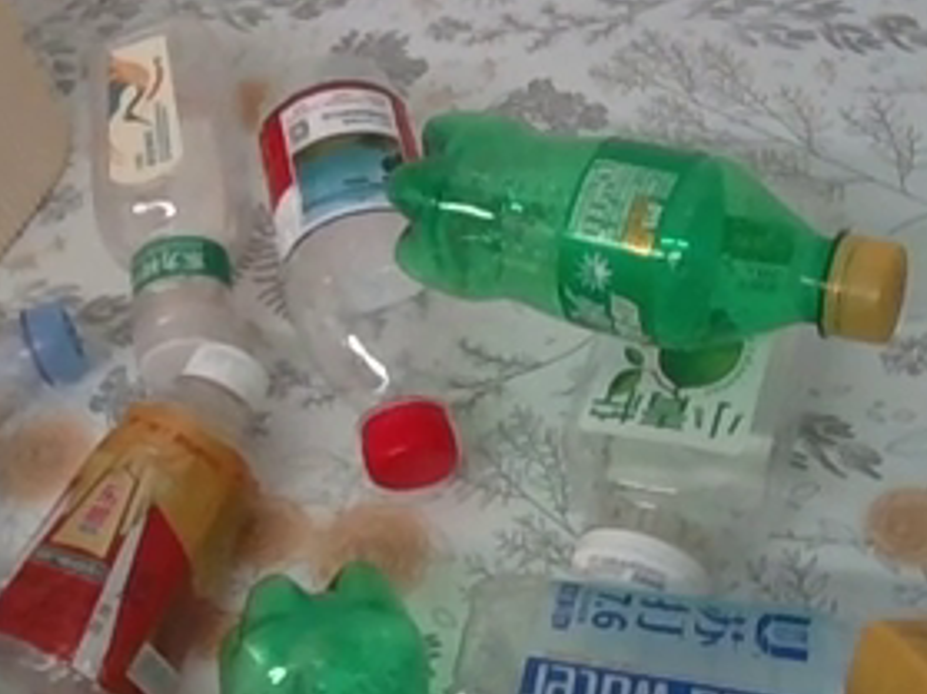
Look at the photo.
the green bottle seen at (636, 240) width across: 2 inches
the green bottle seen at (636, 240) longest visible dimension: 6 inches
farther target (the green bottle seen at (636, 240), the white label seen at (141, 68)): the white label
